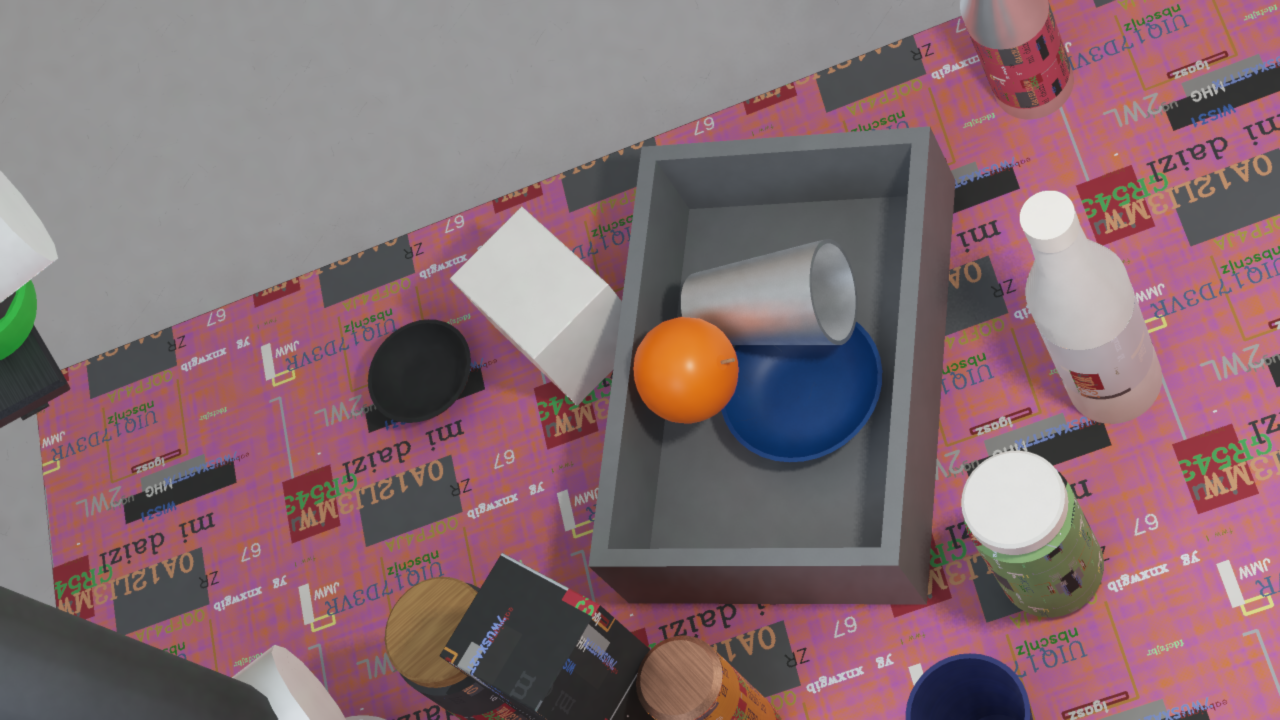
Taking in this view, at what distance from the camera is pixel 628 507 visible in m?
1.494

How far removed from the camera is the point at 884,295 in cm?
154.6

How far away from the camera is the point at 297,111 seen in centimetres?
296.6

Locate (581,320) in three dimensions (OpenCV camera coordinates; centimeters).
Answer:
(-3.9, -2.6, 153.5)

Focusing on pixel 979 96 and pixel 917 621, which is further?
pixel 979 96

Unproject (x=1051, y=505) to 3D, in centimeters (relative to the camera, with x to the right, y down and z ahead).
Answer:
(23.3, 8.3, 131.3)

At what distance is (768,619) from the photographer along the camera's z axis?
1.483m

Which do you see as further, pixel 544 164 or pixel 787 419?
pixel 544 164

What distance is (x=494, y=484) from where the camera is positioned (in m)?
1.593

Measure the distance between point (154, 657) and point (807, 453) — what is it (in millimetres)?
473

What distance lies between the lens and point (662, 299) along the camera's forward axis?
1.568 metres

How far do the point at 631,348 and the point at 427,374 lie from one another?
0.197 m

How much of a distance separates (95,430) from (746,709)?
0.607m

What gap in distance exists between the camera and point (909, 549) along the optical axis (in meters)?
1.414

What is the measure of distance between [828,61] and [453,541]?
1.281 m

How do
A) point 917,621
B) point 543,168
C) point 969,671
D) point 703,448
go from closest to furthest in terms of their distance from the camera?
1. point 969,671
2. point 917,621
3. point 703,448
4. point 543,168

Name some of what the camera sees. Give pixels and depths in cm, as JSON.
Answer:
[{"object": "cup", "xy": [778, 297], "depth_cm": 147.2}, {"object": "jar", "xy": [1032, 533], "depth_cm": 131.0}]

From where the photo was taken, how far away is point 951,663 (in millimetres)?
1343
